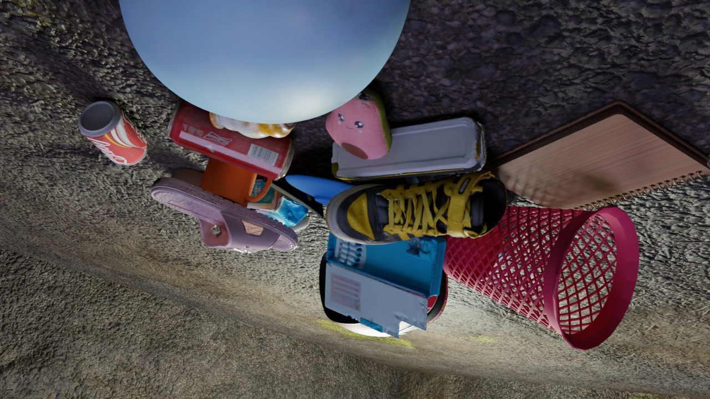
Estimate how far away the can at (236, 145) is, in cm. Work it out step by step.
Opposite edges: (170, 120), (290, 162)
Physical size parallel to the image plane ≈ 17.9 cm
Apparent size = √((290 − 170)² + (162 − 120)²) = 127 px
Focal length ≈ 510 px
Depth = focal length × physical size ÷ apparent size = 510 × 17.9 ÷ 127 = 71.9 cm
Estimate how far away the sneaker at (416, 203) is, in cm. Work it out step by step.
Opposite edges: (325, 221), (506, 200)
Physical size parallel to the image plane ≈ 23.6 cm
Apparent size = √((506 − 325)² + (221 − 200)²) = 182 px
Depth = focal length × physical size ÷ apparent size = 510 × 23.6 ÷ 182 = 66.1 cm
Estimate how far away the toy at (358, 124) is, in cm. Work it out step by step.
Opposite edges: (345, 102), (382, 157)
Physical size parallel to the image plane ≈ 7.9 cm
Apparent size = √((382 − 345)² + (157 − 102)²) = 66 px
Depth = focal length × physical size ÷ apparent size = 510 × 7.9 ÷ 66 = 61.0 cm
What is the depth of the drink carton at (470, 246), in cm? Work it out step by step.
Opposite edges: (446, 246), (503, 245)
Physical size parallel to the image plane ≈ 10.2 cm
Apparent size = √((503 − 446)² + (246 − 245)²) = 57 px
Depth = focal length × physical size ÷ apparent size = 510 × 10.2 ÷ 57 = 91.3 cm
